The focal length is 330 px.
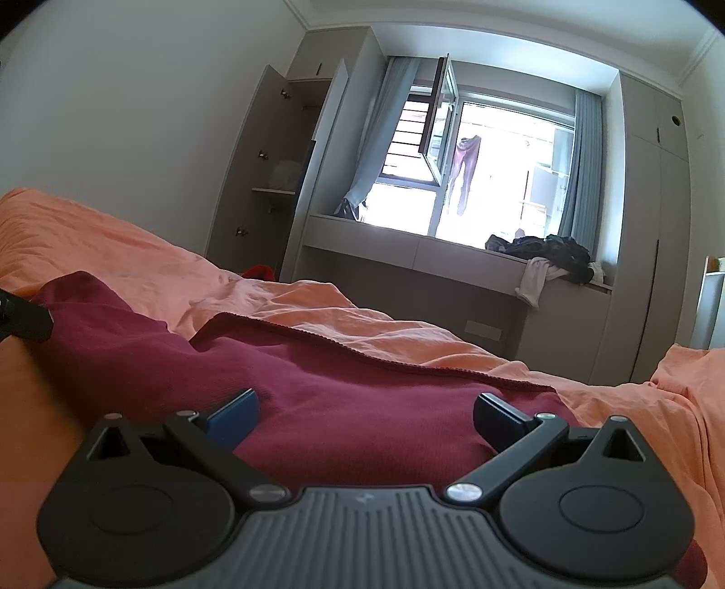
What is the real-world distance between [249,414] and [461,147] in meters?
3.10

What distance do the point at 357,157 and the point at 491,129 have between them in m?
1.27

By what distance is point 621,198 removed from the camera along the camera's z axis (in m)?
1.49

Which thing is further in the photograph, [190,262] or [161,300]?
[190,262]

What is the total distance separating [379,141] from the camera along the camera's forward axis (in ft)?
7.37

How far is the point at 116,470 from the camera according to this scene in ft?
0.17

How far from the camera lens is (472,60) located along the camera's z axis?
1.98m

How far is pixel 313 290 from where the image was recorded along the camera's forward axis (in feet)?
2.46

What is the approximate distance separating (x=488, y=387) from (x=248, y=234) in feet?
7.54

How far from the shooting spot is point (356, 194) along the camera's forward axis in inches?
83.89

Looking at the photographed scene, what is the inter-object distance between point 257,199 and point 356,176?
73.2 centimetres

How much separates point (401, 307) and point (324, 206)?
0.87 m

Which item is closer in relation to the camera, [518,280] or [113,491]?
[113,491]

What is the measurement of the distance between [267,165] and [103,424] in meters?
2.50

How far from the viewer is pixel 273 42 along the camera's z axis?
173.2 centimetres

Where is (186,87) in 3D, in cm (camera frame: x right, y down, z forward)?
(-100.2, -127.0, 133.1)

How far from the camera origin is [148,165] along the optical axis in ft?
4.40

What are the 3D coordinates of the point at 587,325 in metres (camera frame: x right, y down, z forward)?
(1.185, 0.047, 1.544)

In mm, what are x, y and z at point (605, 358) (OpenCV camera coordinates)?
(1309, 228, 1517)

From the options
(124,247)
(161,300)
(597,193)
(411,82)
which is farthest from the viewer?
(411,82)

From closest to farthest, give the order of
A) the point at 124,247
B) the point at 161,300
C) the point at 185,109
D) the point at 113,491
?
the point at 113,491
the point at 161,300
the point at 124,247
the point at 185,109

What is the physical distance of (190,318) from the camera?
0.46 metres

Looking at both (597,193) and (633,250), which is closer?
(633,250)
